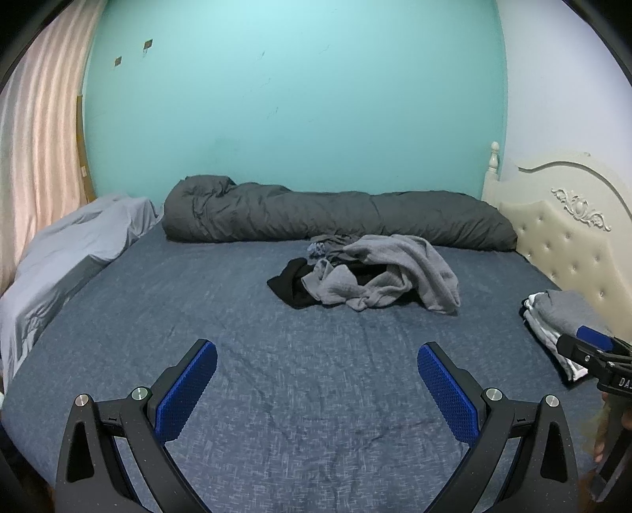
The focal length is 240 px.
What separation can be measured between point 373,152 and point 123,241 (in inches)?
52.47

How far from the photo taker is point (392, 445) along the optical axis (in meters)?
0.35

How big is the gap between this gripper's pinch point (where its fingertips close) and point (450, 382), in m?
0.07

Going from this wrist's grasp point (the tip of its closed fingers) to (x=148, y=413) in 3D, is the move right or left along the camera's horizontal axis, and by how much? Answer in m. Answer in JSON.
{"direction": "left", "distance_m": 0.057}

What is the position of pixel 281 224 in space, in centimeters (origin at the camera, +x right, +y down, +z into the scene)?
(-14.2, -17.7, 95.4)

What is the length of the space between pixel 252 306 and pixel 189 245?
0.51m

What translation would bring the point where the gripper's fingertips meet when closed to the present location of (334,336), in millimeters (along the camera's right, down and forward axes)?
(42, 130, 450)

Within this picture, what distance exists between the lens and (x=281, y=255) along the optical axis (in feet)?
2.94

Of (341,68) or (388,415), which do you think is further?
(341,68)

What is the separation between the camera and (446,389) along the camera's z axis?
0.261 ft

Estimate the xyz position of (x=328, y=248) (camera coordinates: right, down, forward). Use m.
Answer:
(0.041, -0.073, 0.877)

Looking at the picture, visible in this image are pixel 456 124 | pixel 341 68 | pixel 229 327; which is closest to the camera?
pixel 229 327

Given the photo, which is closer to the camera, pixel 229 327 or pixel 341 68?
pixel 229 327

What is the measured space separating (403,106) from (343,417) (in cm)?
139.4

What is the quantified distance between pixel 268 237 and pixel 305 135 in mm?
605

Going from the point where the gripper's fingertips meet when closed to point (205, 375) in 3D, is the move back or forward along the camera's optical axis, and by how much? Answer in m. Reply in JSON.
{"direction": "back", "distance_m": 0.034}

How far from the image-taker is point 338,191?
1.27m

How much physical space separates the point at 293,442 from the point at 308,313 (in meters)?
0.35

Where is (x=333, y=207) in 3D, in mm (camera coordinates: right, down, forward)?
(69, -262, 1017)

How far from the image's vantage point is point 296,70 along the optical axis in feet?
3.12

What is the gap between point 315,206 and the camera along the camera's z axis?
1010 mm

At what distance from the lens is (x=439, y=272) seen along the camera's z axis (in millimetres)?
666

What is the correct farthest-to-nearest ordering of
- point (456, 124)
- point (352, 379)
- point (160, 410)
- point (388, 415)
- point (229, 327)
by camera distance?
point (456, 124), point (229, 327), point (352, 379), point (388, 415), point (160, 410)

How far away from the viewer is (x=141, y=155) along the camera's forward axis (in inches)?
43.18

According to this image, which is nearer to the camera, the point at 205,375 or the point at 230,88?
the point at 205,375

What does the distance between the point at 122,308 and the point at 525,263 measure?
1.67m

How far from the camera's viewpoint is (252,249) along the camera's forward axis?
0.93 m
